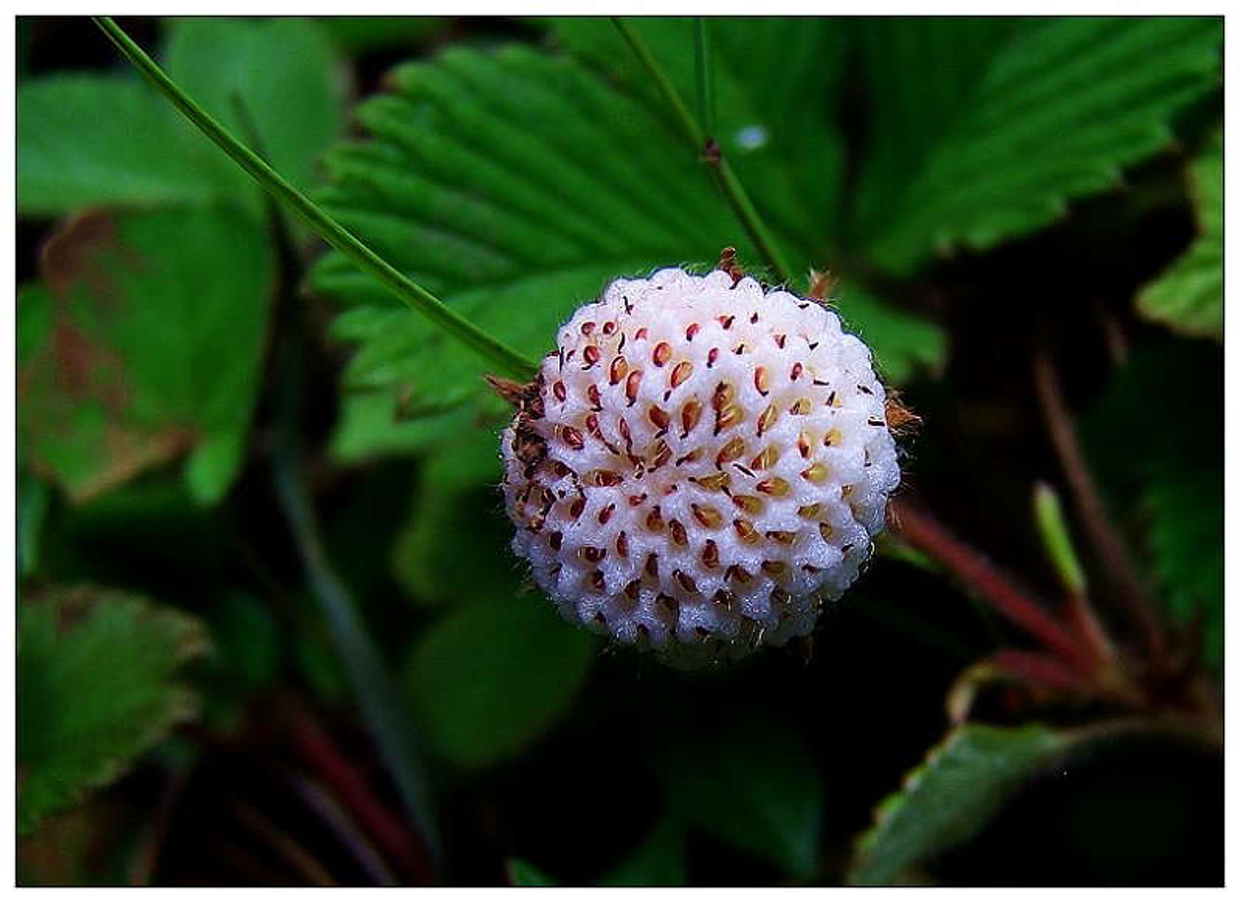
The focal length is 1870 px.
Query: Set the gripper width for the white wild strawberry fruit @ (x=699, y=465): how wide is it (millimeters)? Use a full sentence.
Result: To fit around the white wild strawberry fruit @ (x=699, y=465), the fingers should spread 13mm.
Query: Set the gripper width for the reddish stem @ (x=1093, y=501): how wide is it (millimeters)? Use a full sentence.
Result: To fit around the reddish stem @ (x=1093, y=501), the fingers should spread 1mm.
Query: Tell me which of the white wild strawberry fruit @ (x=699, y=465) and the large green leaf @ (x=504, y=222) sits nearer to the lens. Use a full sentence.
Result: Comparing the white wild strawberry fruit @ (x=699, y=465) with the large green leaf @ (x=504, y=222), the nearer to the camera is the white wild strawberry fruit.
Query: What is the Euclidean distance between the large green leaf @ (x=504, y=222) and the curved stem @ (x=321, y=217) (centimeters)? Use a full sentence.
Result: Going straight from the large green leaf @ (x=504, y=222) to the curved stem @ (x=321, y=217) covers 1.9cm.
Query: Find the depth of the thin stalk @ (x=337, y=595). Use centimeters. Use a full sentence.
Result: The distance between the lens and the thin stalk @ (x=337, y=595) is 8.9cm.
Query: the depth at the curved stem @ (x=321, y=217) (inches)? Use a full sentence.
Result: The curved stem @ (x=321, y=217) lies at roughly 2.4in from the camera.
